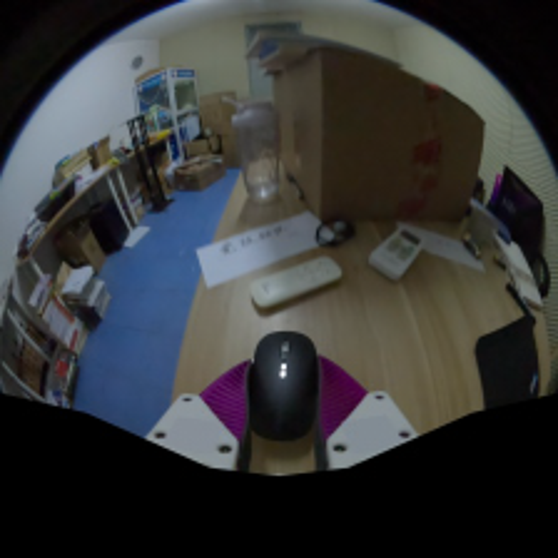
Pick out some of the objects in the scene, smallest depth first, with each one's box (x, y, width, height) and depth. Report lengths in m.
1. white remote control: [249, 257, 92, 52], 0.265 m
2. white air conditioner remote: [369, 227, 54, 52], 0.287 m
3. clear plastic bottle: [227, 100, 52, 104], 0.312 m
4. white paper strip: [399, 222, 87, 50], 0.329 m
5. white paper strip: [197, 212, 122, 77], 0.338 m
6. large cardboard box: [174, 157, 53, 35], 2.078 m
7. large cardboard box: [199, 92, 38, 43], 2.204 m
8. large cardboard box: [182, 140, 30, 17], 2.360 m

